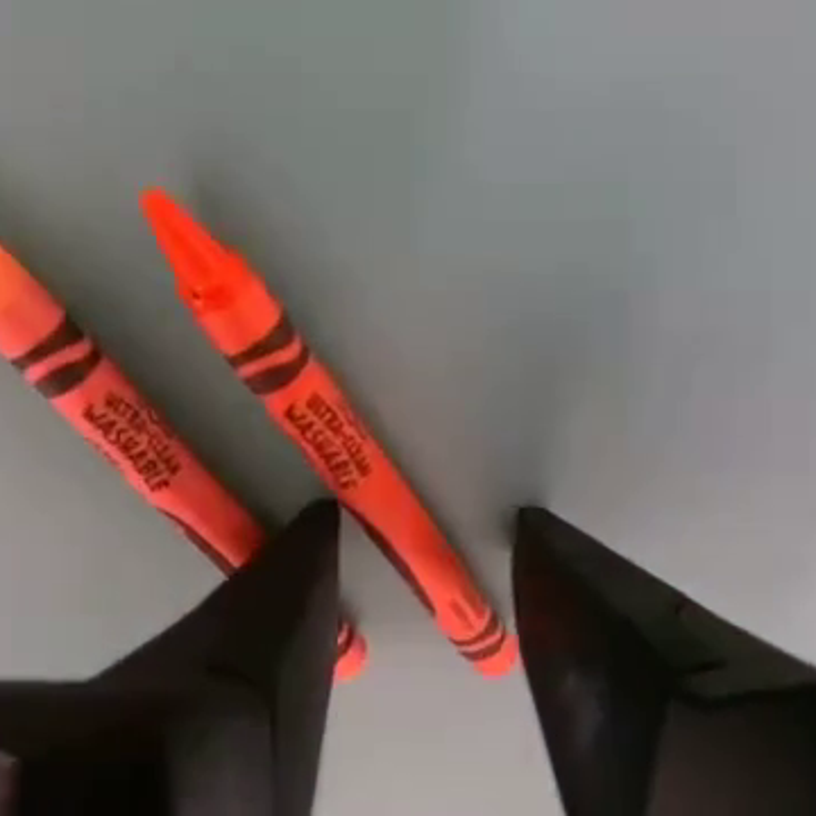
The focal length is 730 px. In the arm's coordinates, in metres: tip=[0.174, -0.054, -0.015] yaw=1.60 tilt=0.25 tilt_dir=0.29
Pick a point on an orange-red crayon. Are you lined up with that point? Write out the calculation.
Orange-red crayon: at (243, 320)
Going straight down, the gripper lands at: (415, 535)
Gap right in the picture ~ -0.022 m
Gap up in the picture ~ 0.039 m
Picture right, in the arm's axes = (cos(yaw), sin(yaw)) = (cos(1.60), sin(1.60)) = (-0.029, 1.000)
Picture up, in the arm's axes = (-sin(yaw), cos(yaw)) = (-1.000, -0.029)
Move = gap right * picture right + gap up * picture up = -0.022 * (-0.029, 1.000) + 0.039 * (-1.000, -0.029) = (-0.038, -0.023) m
Goal = tip + move = (0.174, -0.054) + (-0.038, -0.023) = (0.136, -0.077) m
Distance to move = sqrt((-0.038)**2 + (-0.023)**2) = 0.044 m
Lined up (within 0.02 m)? 0.044 >= 0.02, so no
